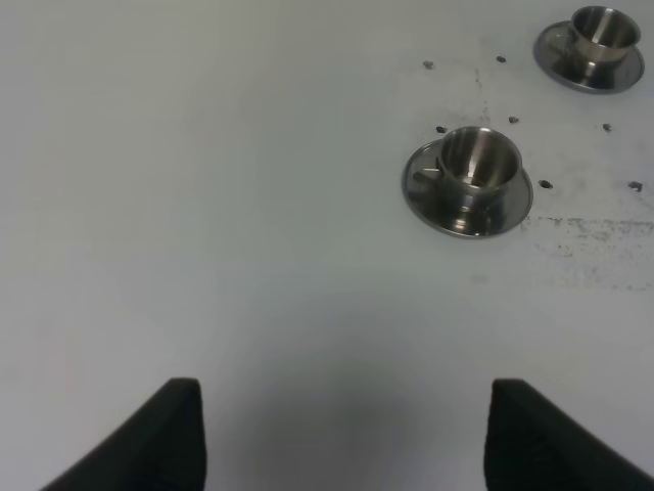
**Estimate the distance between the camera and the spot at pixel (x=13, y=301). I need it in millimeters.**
394mm

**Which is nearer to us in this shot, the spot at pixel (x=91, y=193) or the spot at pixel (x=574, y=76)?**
The spot at pixel (x=91, y=193)

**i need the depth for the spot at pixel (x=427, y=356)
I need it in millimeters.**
386mm

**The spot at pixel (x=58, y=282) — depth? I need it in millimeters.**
402mm

